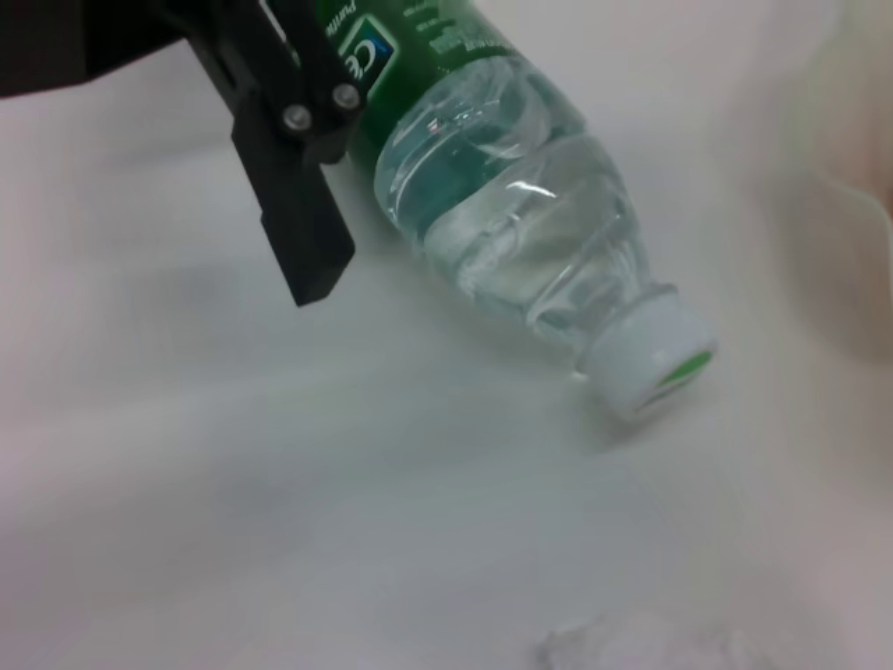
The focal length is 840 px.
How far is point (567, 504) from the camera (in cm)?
22.9
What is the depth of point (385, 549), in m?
0.223
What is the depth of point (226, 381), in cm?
24.7
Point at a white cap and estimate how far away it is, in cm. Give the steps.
Location: (656, 348)
Edge pixels: (598, 391), (695, 317)
Span in pixels = √((695 - 598)² + (391 - 317)²) = 122 px
Physical span ≈ 3.0 cm
Distance = focal length × physical span / span in pixels = 840 × 3.0 / 122 = 20.7 cm
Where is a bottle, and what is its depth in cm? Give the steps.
Location: (491, 175)
Edge pixels: (428, 260), (584, 121)
Span in pixels = √((584 - 428)² + (260 - 121)²) = 209 px
Physical span ≈ 5.6 cm
Distance = focal length × physical span / span in pixels = 840 × 5.6 / 209 = 22.5 cm
